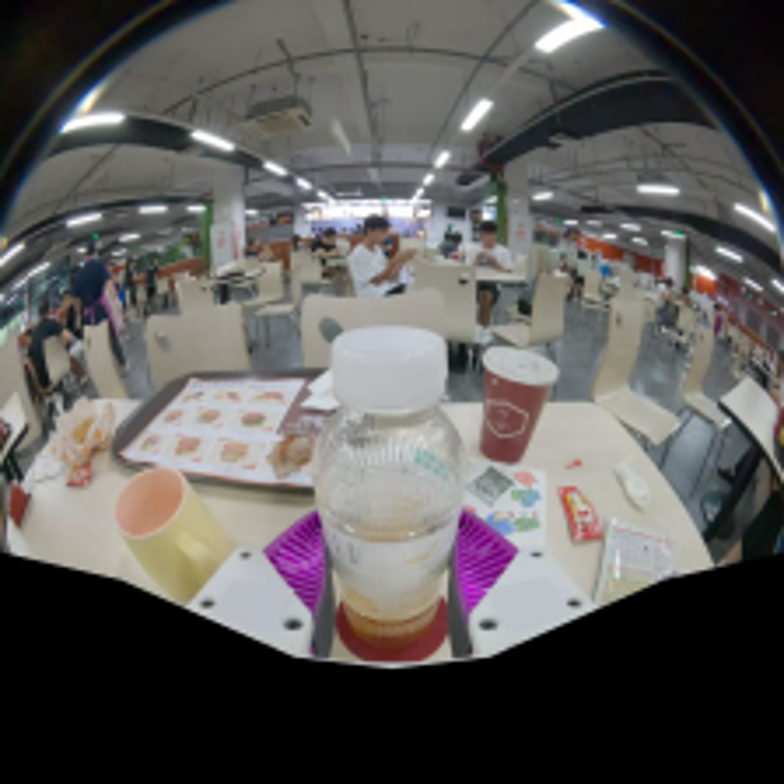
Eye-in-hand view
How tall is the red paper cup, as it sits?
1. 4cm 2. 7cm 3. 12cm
3.
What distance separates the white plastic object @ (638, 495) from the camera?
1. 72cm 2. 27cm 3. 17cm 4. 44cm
2.
